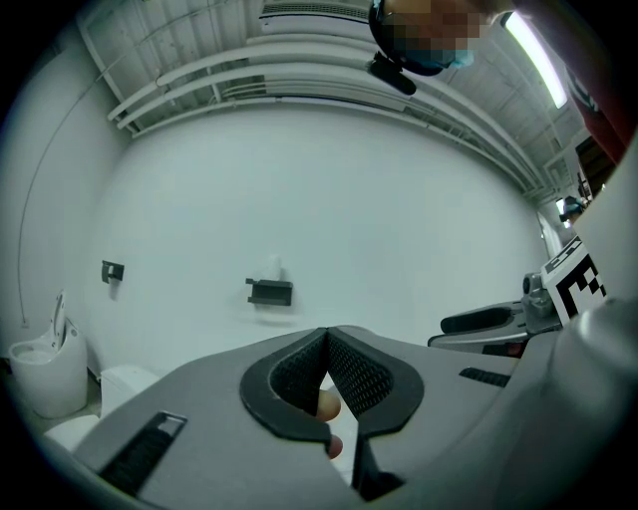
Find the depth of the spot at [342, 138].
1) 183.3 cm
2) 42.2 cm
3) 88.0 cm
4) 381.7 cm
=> 3
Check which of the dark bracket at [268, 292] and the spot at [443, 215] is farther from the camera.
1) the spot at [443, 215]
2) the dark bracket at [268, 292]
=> 1
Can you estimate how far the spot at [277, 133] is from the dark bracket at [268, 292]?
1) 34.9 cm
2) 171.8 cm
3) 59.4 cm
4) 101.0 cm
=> 4
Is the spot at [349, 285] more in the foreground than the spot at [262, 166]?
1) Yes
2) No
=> 1
